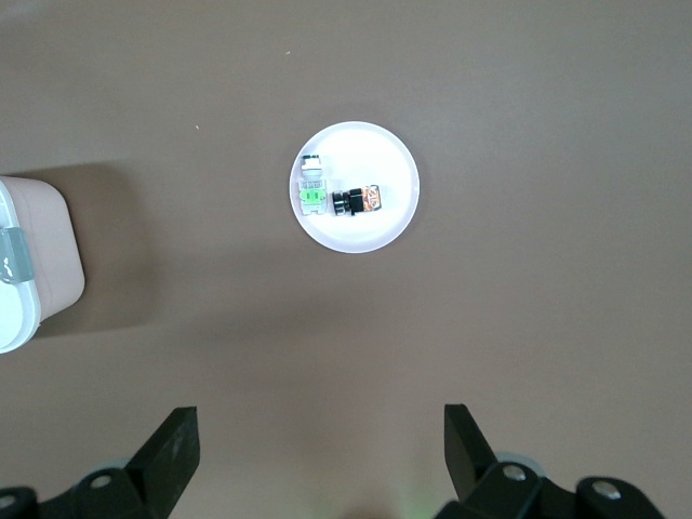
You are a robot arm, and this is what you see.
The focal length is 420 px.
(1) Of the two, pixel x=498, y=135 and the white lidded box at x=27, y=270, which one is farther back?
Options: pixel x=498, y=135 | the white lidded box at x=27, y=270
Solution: pixel x=498, y=135
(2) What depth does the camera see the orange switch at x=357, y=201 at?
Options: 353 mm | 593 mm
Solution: 593 mm
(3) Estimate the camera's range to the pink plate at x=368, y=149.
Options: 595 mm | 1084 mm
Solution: 595 mm
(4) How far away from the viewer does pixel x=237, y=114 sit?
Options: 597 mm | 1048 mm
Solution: 597 mm
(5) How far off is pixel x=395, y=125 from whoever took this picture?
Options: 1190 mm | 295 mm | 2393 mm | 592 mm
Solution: 592 mm
